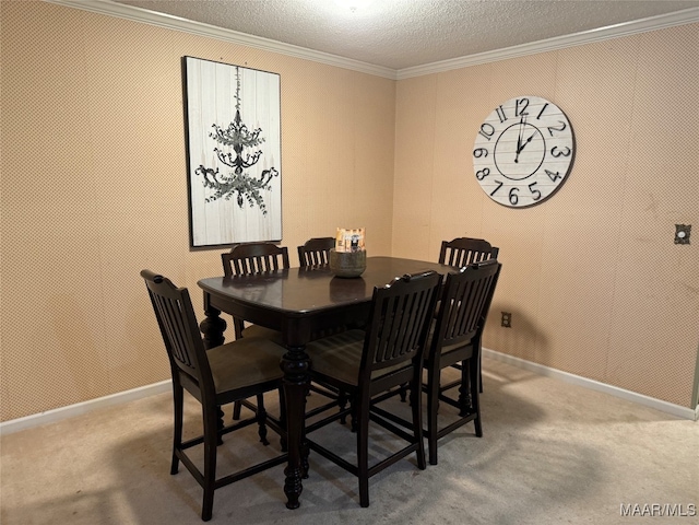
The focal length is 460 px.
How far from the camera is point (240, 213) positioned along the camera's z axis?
328 centimetres

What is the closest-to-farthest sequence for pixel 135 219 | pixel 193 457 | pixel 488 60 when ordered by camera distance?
pixel 193 457 → pixel 135 219 → pixel 488 60

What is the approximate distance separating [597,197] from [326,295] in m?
2.08

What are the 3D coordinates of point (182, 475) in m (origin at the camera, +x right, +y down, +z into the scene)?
(-0.78, 0.99, 2.17)

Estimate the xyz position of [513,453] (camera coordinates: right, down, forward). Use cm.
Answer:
(84, 97, 238)

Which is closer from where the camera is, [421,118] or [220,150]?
[220,150]

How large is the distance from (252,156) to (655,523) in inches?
118

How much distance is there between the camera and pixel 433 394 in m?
2.23

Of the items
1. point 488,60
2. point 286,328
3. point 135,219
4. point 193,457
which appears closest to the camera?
point 286,328

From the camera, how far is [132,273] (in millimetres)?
2869

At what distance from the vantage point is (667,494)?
2061 millimetres

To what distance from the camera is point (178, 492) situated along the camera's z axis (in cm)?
204

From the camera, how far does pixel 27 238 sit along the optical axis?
2490mm

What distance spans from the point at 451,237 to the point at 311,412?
2110 millimetres

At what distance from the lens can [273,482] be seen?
6.94ft

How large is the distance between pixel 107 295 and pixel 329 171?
1914 mm

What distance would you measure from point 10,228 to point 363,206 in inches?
101

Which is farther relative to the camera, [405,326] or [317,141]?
[317,141]

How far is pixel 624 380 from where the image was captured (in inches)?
120

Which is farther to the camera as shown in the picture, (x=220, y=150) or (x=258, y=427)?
(x=220, y=150)

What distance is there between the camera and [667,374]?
9.35 ft

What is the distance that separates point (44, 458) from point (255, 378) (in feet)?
4.10

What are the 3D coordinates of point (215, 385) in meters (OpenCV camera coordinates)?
(-0.54, 0.50, 1.88)
